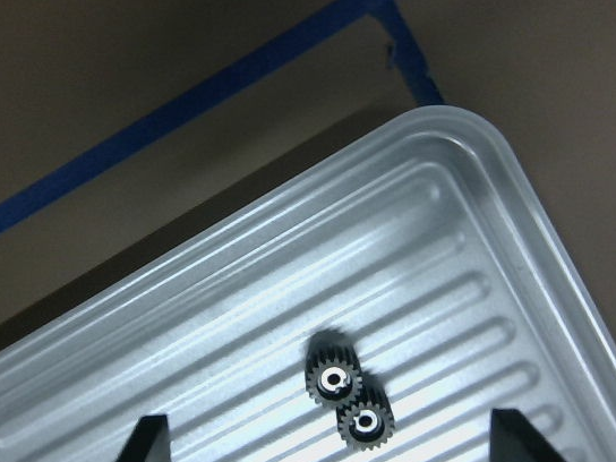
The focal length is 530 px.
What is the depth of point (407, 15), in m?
0.188
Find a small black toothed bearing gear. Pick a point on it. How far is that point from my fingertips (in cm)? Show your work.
Where the fingertips would meet: at (326, 424), depth ≈ 16.0 cm
Small black toothed bearing gear: at (334, 381), depth ≈ 20.0 cm
Forward = object depth - fingertip depth = 20.0 - 16.0 = 4.0 cm
Right of the fingertips ≈ 0.6 cm
Down from the fingertips ≈ -0.2 cm
Total distance = √(forward² + right² + down²) = √(4.0² + 0.6² + (-0.2)²) = 4.0 cm
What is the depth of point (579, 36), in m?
0.186
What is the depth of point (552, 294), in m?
0.198
